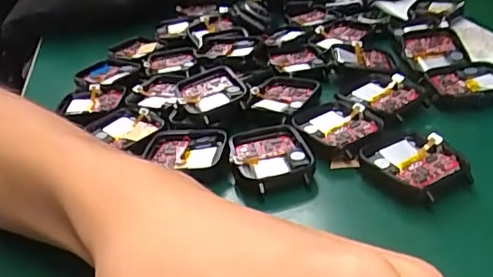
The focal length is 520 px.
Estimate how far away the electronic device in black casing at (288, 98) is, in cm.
30.6
